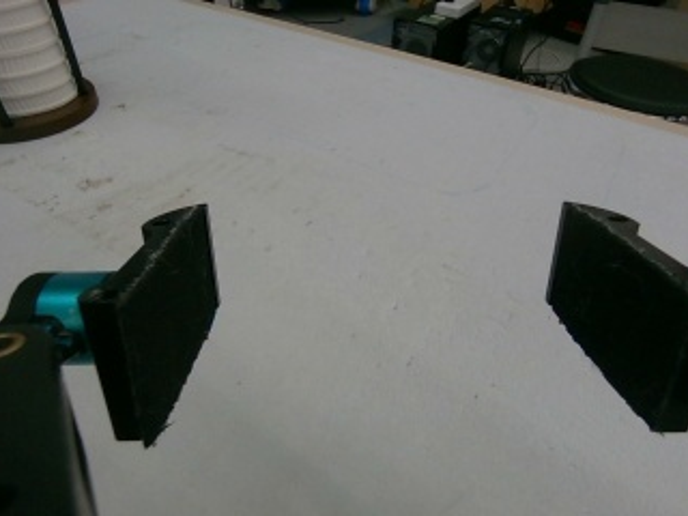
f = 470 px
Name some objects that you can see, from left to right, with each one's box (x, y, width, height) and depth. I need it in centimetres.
black speaker: [391, 6, 88, 58], 160.6 cm
black speaker: [462, 6, 71, 71], 162.0 cm

